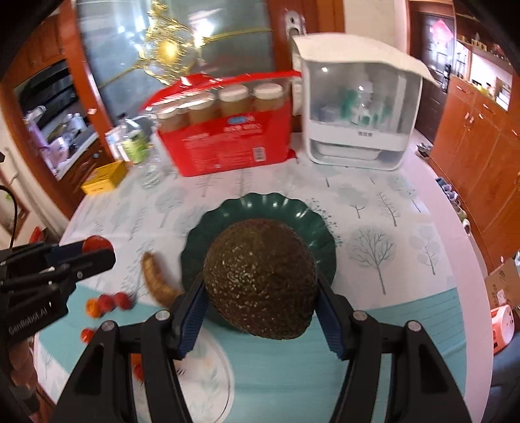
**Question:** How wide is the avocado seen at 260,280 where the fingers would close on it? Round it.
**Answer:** approximately 6 centimetres

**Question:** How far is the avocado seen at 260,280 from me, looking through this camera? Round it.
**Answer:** approximately 8 centimetres

